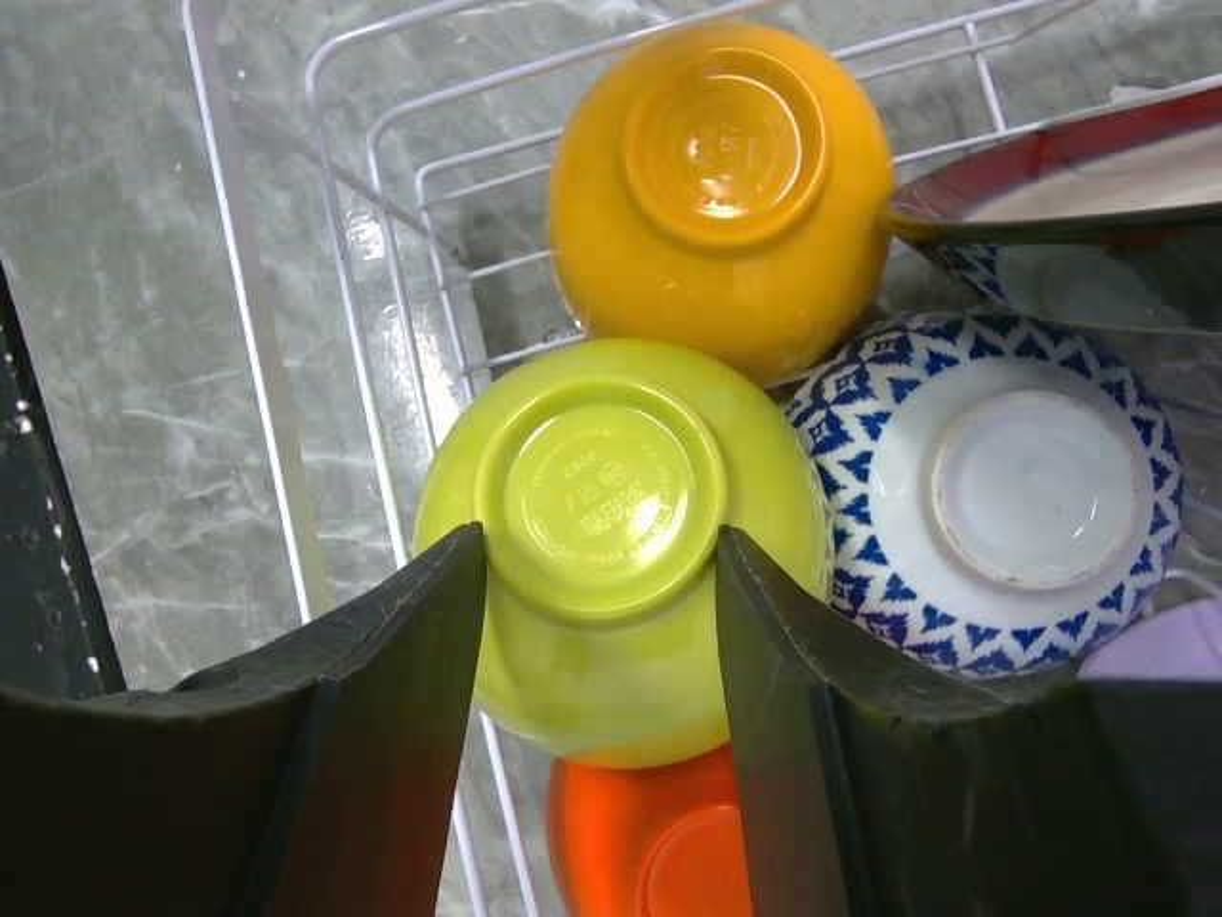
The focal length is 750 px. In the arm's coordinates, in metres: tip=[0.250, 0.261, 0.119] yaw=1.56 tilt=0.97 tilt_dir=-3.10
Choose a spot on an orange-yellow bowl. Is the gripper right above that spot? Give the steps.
Orange-yellow bowl: pixel (724, 191)
Spot straight below the gripper: (599, 547)
Error right in the picture ≈ 0.026 m
Error up in the picture ≈ 0.087 m
Picture right, in the arm's axes = (cos(yaw), sin(yaw)) = (cos(1.56), sin(1.56)) = (0.011, 1.000)
Picture up, in the arm's axes = (-sin(yaw), cos(yaw)) = (-1.000, 0.011)
Move = error right * picture right + error up * picture up = 0.026 * (0.011, 1.000) + 0.087 * (-1.000, 0.011) = (-0.087, 0.027) m
Goal = tip + move = (0.250, 0.261) + (-0.087, 0.027) = (0.163, 0.288) m
Length of the move = sqrt((-0.087)^2 + 0.027^2) = 0.091 m
Lined up (within 0.02 m)? 0.091 >= 0.02, so no
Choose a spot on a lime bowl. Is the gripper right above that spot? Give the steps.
Lime bowl: pixel (631, 669)
Spot straight below the gripper: (599, 547)
Error right in the picture ≈ 0.005 m
Error up in the picture ≈ -0.024 m
Picture right, in the arm's axes = (cos(yaw), sin(yaw)) = (cos(1.56), sin(1.56)) = (0.011, 1.000)
Picture up, in the arm's axes = (-sin(yaw), cos(yaw)) = (-1.000, 0.011)
Move = error right * picture right + error up * picture up = 0.005 * (0.011, 1.000) + (-0.024) * (-1.000, 0.011) = (0.024, 0.005) m
Goal = tip + move = (0.250, 0.261) + (0.024, 0.005) = (0.274, 0.266) m
Length of the move = sqrt(0.024^2 + 0.005^2) = 0.025 m
Lined up (within 0.02 m)? 0.025 >= 0.02, so no
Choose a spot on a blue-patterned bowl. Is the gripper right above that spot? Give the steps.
Blue-patterned bowl: pixel (1012, 497)
Spot straight below the gripper: (599, 547)
Error right in the picture ≈ 0.095 m
Error up in the picture ≈ 0.011 m
Picture right, in the arm's axes = (cos(yaw), sin(yaw)) = (cos(1.56), sin(1.56)) = (0.011, 1.000)
Picture up, in the arm's axes = (-sin(yaw), cos(yaw)) = (-1.000, 0.011)
Move = error right * picture right + error up * picture up = 0.095 * (0.011, 1.000) + 0.011 * (-1.000, 0.011) = (-0.010, 0.095) m
Goal = tip + move = (0.250, 0.261) + (-0.010, 0.095) = (0.240, 0.356) m
Length of the move = sqrt((-0.010)^2 + 0.095^2) = 0.096 m
Lined up (within 0.02 m)? 0.096 >= 0.02, so no
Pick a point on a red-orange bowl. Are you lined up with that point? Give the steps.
Red-orange bowl: pixel (650, 849)
Spot straight below the gripper: (599, 547)
Error right in the picture ≈ 0.006 m
Error up in the picture ≈ -0.076 m
Picture right, in the arm's axes = (cos(yaw), sin(yaw)) = (cos(1.56), sin(1.56)) = (0.011, 1.000)
Picture up, in the arm's axes = (-sin(yaw), cos(yaw)) = (-1.000, 0.011)
Move = error right * picture right + error up * picture up = 0.006 * (0.011, 1.000) + (-0.076) * (-1.000, 0.011) = (0.076, 0.005) m
Goal = tip + move = (0.250, 0.261) + (0.076, 0.005) = (0.326, 0.266) m
Length of the move = sqrt(0.076^2 + 0.005^2) = 0.076 m
Lined up (within 0.02 m)? 0.076 >= 0.02, so no
